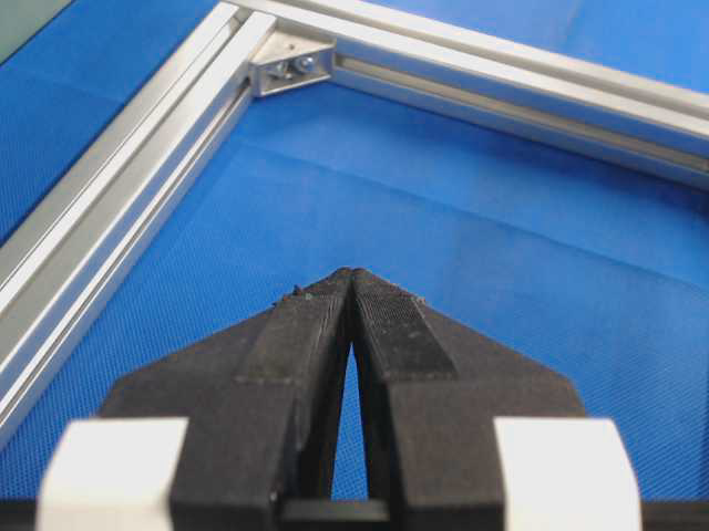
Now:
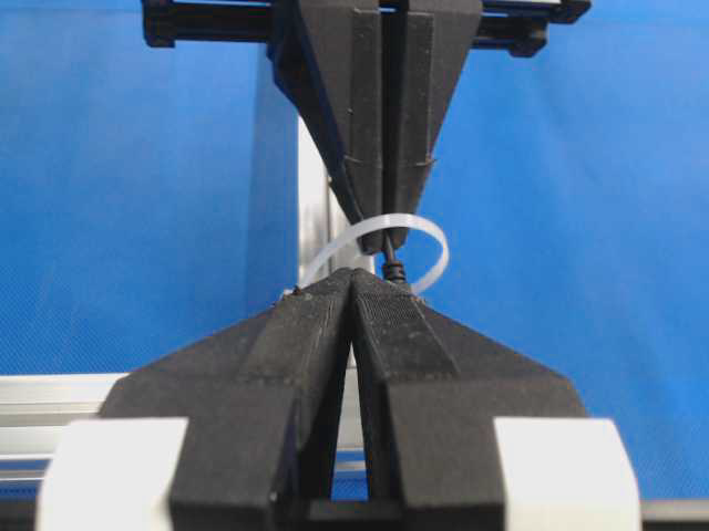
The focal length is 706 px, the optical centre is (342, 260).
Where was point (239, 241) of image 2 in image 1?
out of view
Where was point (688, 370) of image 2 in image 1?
out of view
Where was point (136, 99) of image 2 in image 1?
hidden
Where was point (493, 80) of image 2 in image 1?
out of view
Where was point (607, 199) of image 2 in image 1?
out of view
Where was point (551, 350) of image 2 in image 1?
out of view
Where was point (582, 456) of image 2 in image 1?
on the gripper
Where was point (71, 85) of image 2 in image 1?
hidden
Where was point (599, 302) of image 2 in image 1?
out of view
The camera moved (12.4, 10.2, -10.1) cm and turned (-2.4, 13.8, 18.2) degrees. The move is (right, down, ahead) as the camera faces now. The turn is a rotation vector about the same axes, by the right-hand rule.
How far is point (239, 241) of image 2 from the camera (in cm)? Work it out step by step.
Same point in image 1: out of view, so can't triangulate
Depth ≈ 30.7 cm
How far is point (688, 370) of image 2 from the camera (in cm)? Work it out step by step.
Same point in image 1: out of view, so can't triangulate
Depth ≈ 28.0 cm
